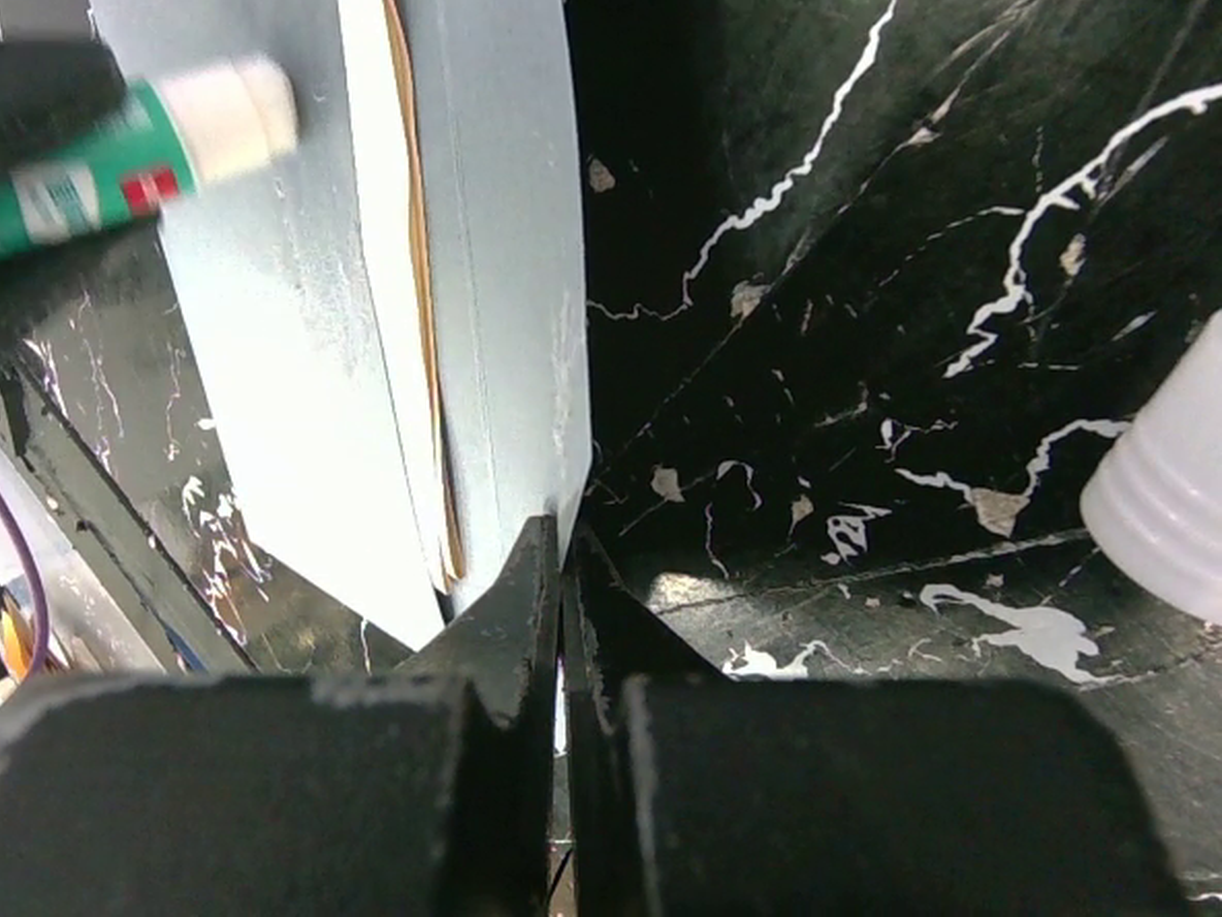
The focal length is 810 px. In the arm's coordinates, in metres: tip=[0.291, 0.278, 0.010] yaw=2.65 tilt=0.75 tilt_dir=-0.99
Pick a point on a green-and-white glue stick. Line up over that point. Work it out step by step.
Green-and-white glue stick: pixel (215, 122)
Going straight down, the gripper lands at: (570, 527)
Error right in the image ≈ -0.058 m
Error up in the image ≈ 0.069 m
Image right, in the arm's axes = (cos(yaw), sin(yaw)) = (cos(2.65), sin(2.65)) = (-0.882, 0.472)
Image up, in the arm's axes = (-sin(yaw), cos(yaw)) = (-0.472, -0.882)
Move = error right × image right + error up × image up = -0.058 × (-0.882, 0.472) + 0.069 × (-0.472, -0.882) = (0.019, -0.088) m
Target = tip + move = (0.291, 0.278) + (0.019, -0.088) = (0.310, 0.190) m
Distance to move = √(0.019² + (-0.088)²) = 0.090 m
Already lined up (within 0.02 m)? 0.090 ≥ 0.02, so no
